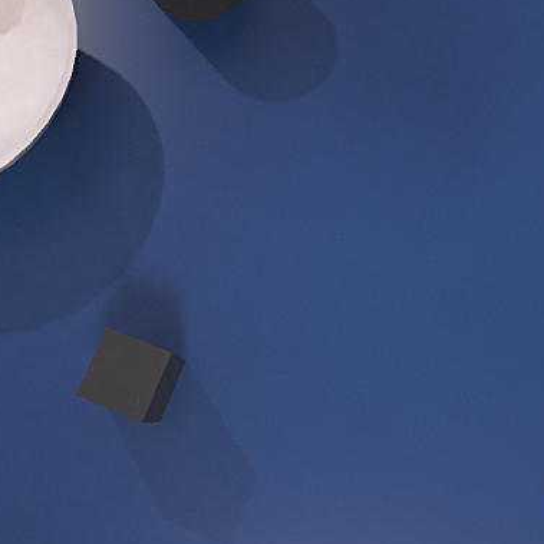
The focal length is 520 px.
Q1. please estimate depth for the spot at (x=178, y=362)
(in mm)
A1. Approx. 166 mm.

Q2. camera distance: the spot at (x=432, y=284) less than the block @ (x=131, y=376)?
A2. Nope.

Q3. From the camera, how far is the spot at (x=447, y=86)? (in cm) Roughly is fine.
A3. Approx. 20 cm.

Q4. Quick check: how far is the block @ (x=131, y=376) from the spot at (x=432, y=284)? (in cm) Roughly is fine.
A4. Approx. 10 cm.

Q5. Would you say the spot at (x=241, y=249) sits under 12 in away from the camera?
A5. Yep.

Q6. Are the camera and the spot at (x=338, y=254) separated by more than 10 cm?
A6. Yep.

